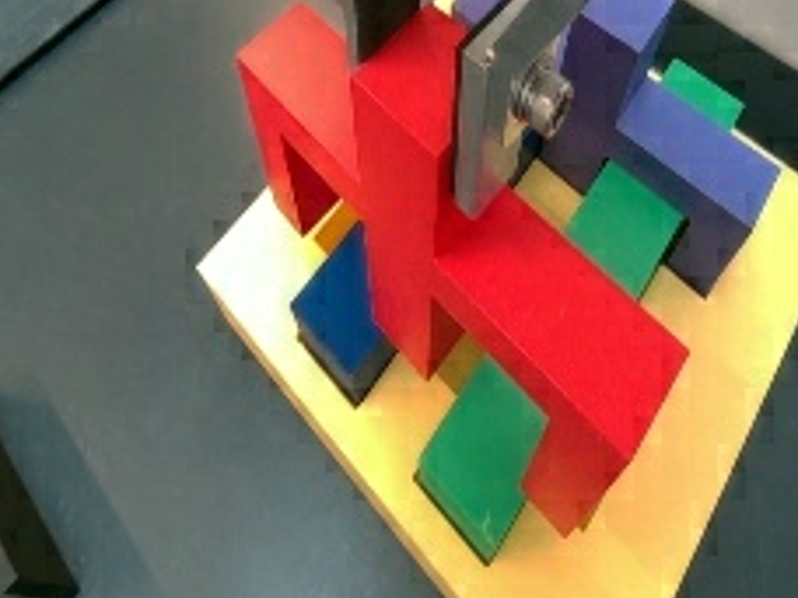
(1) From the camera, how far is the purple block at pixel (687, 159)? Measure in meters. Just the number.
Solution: 0.232
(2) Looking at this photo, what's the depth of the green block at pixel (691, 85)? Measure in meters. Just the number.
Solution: 0.268
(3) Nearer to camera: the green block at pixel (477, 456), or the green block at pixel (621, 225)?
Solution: green block at pixel (477, 456)
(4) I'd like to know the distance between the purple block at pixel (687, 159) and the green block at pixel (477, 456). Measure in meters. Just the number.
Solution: 0.131
